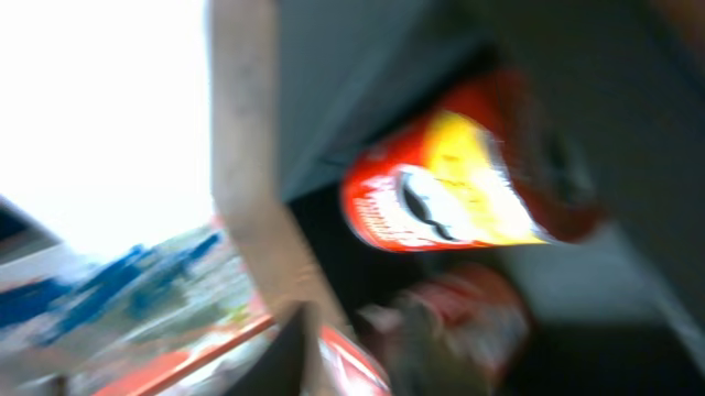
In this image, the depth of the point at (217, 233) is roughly 115.2 centimetres.
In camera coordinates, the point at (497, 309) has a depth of 19.5 centimetres.
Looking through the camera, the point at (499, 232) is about 12.4 centimetres away.
